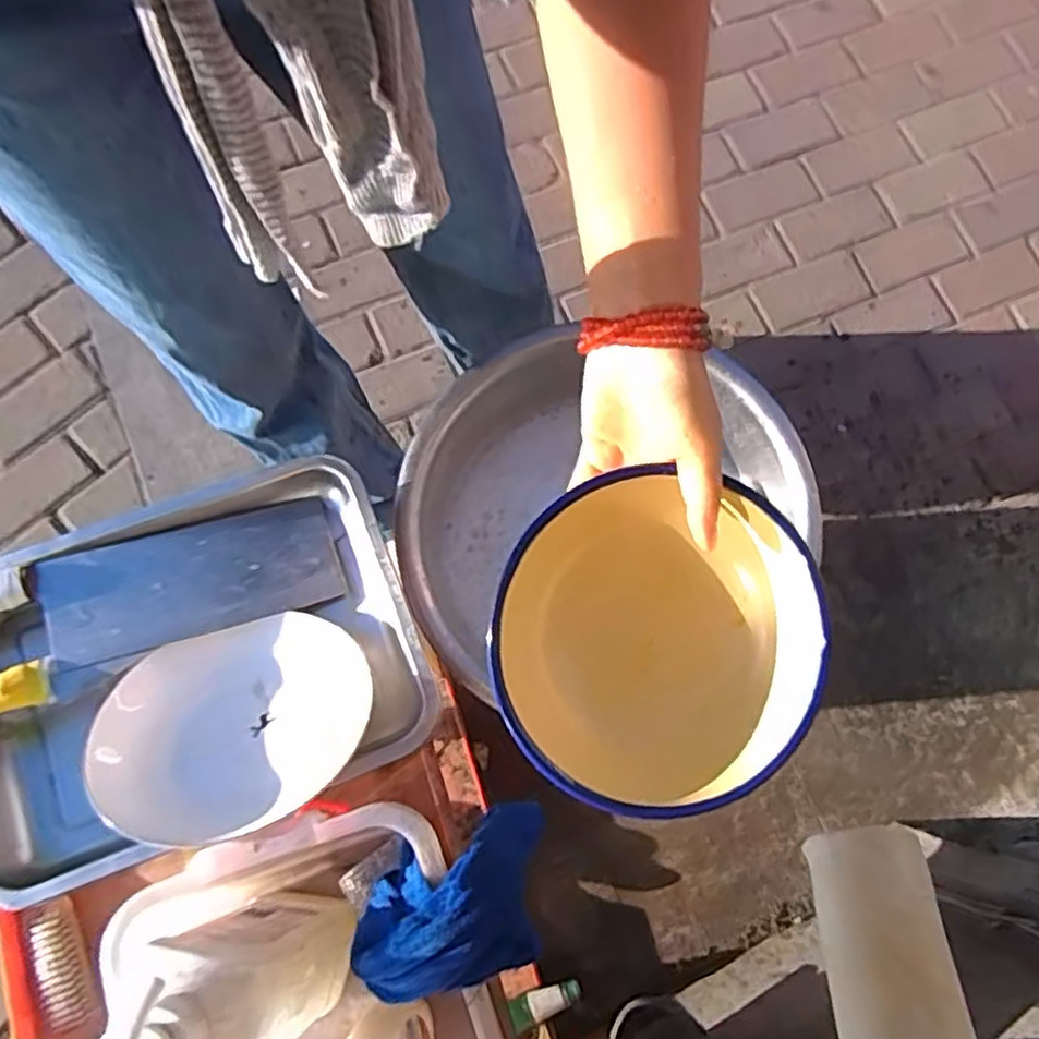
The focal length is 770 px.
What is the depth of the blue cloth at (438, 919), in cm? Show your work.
Opposite edges: (535, 802), (376, 997)
Real size ≈ 17.0 cm
Size in pixels = √((535 - 376)² + (997 - 802)²) = 252 px
Depth = focal length · real size / size in pixels = 770 · 17.0 / 252 = 51.9 cm
